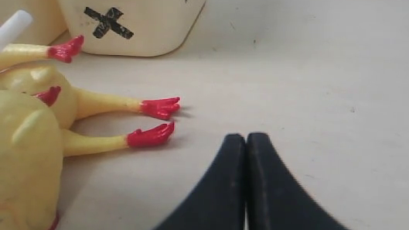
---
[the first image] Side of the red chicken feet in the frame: left.
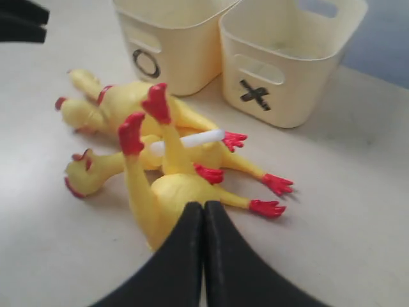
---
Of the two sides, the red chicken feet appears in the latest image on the right.
